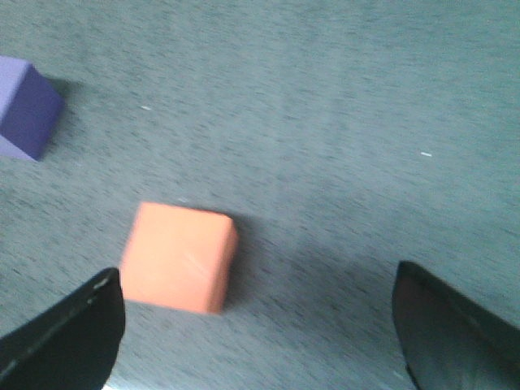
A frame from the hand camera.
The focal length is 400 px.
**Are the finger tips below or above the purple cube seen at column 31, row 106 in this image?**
Below

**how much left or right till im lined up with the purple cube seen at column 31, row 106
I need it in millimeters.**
Left by 180 mm

